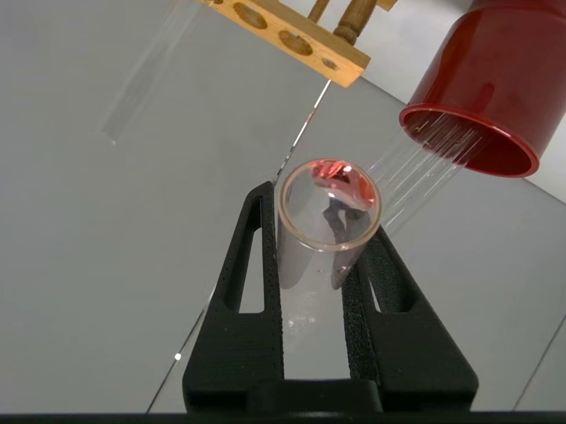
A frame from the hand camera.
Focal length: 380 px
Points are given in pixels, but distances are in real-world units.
| d(the spot at pixel 518,156, the spot at pixel 473,157) | 1.2 in |
| d(the spot at pixel 211,30, the spot at pixel 559,281) | 20.7 in |
| d(the spot at pixel 496,79, the spot at pixel 460,128) | 2.2 in |
| the spot at pixel 211,30 range from camera | 15.9 in |
| nearer item, the spot at pixel 518,156 vs the spot at pixel 496,79 | the spot at pixel 496,79 |
| extra camera distance the spot at pixel 559,281 compared to the spot at pixel 28,381 | 3.0 in |
| the spot at pixel 460,128 range from camera | 9.8 in |
